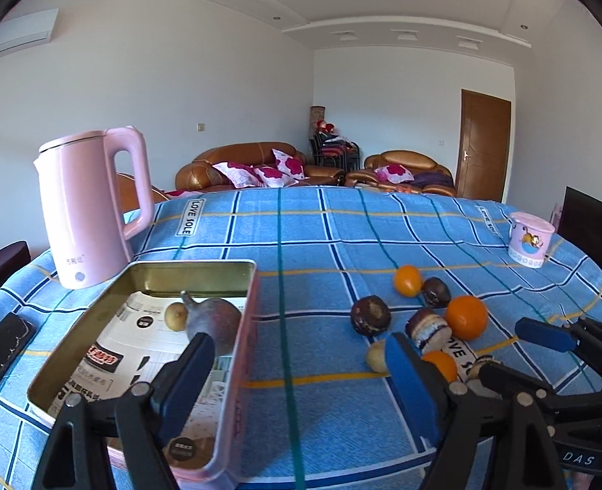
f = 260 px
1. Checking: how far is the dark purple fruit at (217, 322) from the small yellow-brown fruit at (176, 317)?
0.062 metres
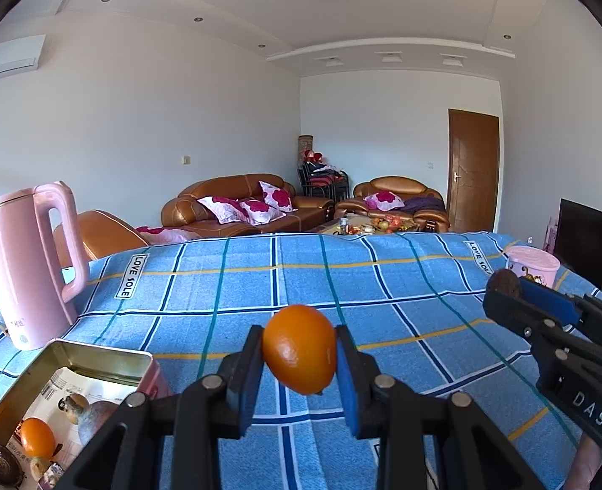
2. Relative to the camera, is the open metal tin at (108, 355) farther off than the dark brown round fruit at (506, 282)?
yes
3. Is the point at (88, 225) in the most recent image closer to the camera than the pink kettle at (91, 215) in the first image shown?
no
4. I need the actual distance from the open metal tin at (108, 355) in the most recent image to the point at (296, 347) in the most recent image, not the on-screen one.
0.197 metres
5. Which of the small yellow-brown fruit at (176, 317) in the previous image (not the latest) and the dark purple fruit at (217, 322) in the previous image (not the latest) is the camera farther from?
the small yellow-brown fruit
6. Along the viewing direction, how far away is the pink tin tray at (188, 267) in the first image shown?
0.250 metres
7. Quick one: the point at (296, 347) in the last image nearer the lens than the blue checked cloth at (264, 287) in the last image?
yes
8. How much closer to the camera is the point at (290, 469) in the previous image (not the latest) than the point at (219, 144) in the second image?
2.763 metres
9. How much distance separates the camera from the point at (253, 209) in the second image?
2.552 metres
